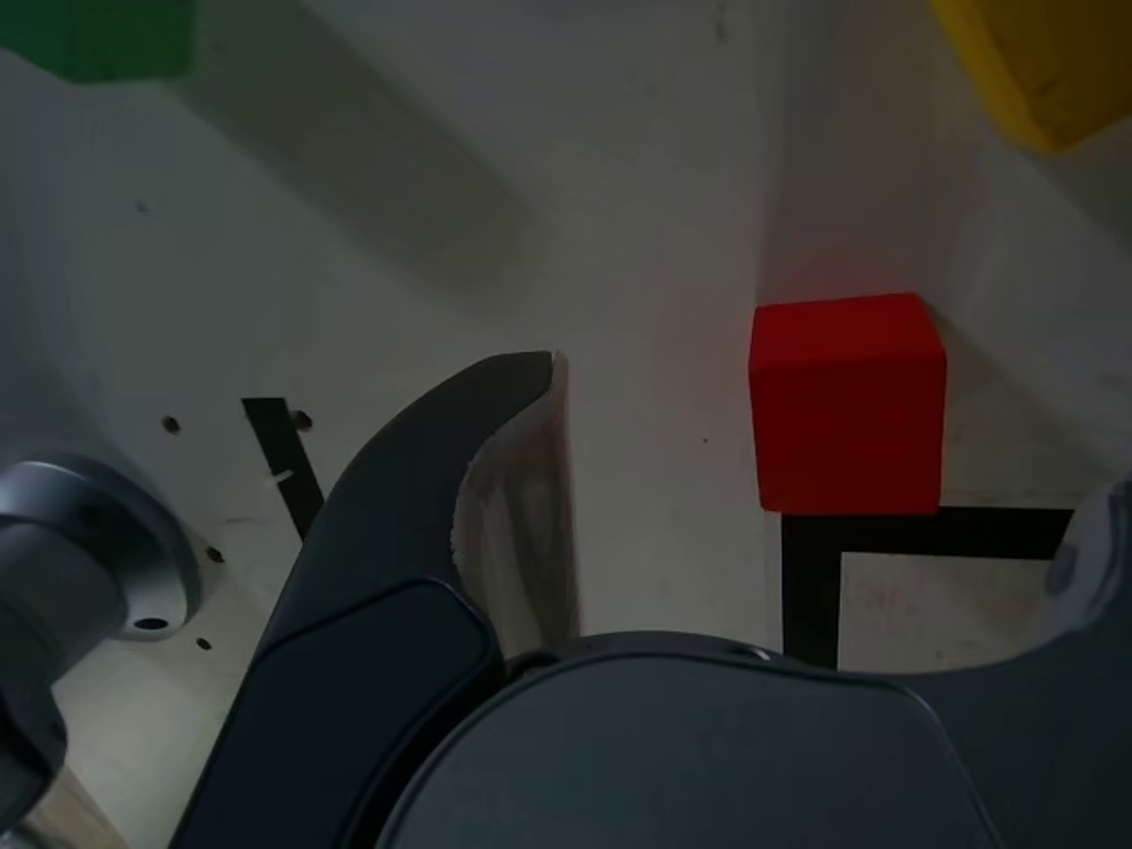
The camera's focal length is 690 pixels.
Am I right that the red cube is wider than 1.8 centimeters? Yes or no? Yes
Checking: how far is the red cube from my camera right now? Report lengths in cm. Approximately 14.8 centimeters.
